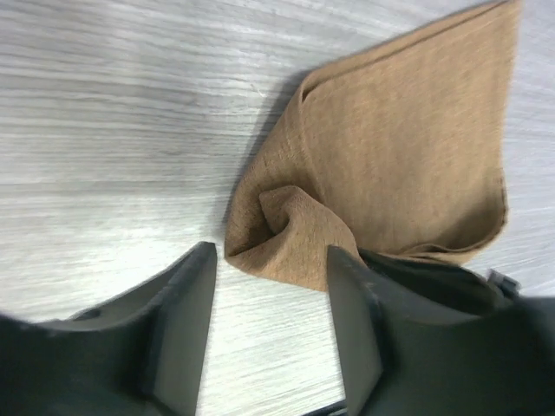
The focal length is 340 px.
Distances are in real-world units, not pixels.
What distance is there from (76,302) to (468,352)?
19.2 cm

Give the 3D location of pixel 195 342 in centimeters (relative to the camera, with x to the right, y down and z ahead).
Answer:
(-2.7, 4.3, 10.9)

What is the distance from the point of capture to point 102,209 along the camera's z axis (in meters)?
0.169

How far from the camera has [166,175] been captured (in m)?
0.177

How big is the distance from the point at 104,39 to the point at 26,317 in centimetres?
14.1

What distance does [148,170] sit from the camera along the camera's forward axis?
172 mm

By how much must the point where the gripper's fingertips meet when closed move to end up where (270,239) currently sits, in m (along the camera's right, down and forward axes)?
(-0.001, -0.001, 0.050)

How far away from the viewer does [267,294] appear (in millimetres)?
240

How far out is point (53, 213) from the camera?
0.159 metres

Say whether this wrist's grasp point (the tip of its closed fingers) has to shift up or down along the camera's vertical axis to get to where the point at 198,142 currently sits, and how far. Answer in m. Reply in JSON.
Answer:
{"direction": "up", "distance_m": 0.053}

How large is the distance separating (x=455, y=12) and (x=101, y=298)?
0.282 metres

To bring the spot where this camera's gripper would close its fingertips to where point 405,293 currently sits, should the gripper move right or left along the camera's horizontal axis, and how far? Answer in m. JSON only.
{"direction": "right", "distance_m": 0.037}

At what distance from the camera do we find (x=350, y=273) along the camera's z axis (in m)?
0.105

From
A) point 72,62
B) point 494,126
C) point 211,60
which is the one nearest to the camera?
point 72,62

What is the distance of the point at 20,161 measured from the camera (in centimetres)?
14.6

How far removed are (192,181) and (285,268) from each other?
0.231ft

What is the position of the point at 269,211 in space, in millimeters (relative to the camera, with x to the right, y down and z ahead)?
(-5, 1, 196)

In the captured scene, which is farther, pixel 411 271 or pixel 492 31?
pixel 492 31

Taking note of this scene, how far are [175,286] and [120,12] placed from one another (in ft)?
0.398

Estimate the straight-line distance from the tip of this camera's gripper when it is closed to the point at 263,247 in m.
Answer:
0.048

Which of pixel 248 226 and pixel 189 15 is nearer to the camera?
pixel 189 15

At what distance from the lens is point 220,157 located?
7.34 inches

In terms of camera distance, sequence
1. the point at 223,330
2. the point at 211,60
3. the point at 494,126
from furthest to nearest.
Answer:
the point at 494,126
the point at 223,330
the point at 211,60

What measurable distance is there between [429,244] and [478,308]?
5.59 inches

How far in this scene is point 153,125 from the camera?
16.5 cm

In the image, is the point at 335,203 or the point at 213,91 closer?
the point at 213,91

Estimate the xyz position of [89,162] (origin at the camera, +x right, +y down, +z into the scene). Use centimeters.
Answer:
(-8.8, -2.2, 15.8)
